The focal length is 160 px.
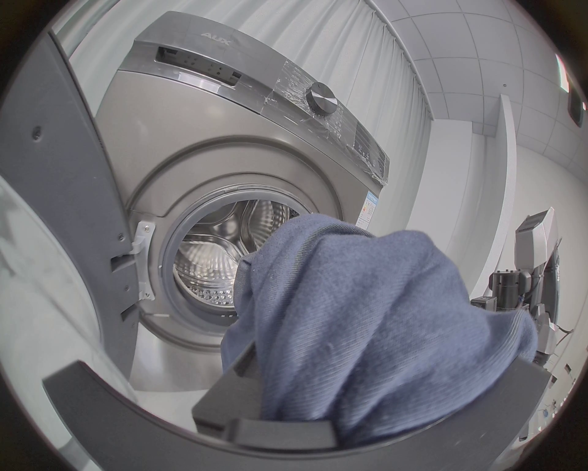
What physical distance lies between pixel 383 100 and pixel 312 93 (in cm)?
147.2

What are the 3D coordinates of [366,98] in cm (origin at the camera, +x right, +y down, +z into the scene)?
(55.2, -102.8, 90.3)

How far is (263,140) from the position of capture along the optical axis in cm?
21.2

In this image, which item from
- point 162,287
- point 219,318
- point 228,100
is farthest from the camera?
point 219,318

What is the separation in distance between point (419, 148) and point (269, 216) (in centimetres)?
243.9

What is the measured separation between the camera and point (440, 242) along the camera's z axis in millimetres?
1736

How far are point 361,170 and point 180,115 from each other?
0.36m

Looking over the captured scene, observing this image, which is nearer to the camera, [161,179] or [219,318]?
[161,179]

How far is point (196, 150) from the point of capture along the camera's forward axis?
0.570 ft

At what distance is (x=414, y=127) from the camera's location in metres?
1.48

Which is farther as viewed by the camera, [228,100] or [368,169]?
[368,169]

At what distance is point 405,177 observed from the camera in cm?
161.0

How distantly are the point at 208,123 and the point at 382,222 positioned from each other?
5.793 ft

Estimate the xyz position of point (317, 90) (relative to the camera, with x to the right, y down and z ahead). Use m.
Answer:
(0.039, -0.236, 0.203)

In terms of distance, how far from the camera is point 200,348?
27.8 centimetres

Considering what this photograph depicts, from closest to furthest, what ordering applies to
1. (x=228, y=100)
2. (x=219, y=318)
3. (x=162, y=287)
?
(x=228, y=100) < (x=162, y=287) < (x=219, y=318)

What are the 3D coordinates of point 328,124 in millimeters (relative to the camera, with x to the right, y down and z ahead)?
(61, -193, 242)

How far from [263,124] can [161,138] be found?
0.14 metres

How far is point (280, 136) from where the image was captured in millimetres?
219

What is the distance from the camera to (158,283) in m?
0.20

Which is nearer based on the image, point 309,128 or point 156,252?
point 156,252

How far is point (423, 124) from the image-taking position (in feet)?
5.43

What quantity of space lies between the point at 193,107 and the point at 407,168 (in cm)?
217.7
